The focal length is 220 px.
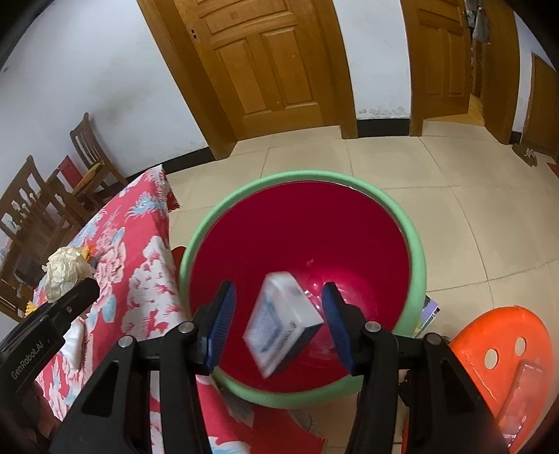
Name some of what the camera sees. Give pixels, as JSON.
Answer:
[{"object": "orange stool", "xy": [503, 363]}, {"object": "white medicine box", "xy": [281, 322]}]

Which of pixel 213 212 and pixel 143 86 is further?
pixel 143 86

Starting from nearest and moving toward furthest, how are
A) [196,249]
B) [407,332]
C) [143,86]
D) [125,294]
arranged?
[407,332], [125,294], [196,249], [143,86]

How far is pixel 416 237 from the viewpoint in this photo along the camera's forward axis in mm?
144

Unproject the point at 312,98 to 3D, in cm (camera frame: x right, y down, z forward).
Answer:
(22.8, -87.4, 120.8)

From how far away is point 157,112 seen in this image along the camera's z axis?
1.15 metres

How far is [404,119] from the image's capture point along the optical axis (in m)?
1.00

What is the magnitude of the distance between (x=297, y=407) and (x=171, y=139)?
167.5 centimetres

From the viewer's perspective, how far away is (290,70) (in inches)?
41.89

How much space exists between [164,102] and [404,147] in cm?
154.1

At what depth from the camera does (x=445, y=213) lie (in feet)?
2.32

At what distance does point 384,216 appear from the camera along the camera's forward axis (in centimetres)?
19.2

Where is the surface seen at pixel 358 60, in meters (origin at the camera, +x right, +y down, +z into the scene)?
(0.415, -0.883, 0.786)

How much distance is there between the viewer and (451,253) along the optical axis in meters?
0.61

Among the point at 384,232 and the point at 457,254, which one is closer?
the point at 384,232

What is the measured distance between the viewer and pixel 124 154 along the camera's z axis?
56.67 inches

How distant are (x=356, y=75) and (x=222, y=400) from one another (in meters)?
1.29

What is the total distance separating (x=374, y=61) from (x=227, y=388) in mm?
1307
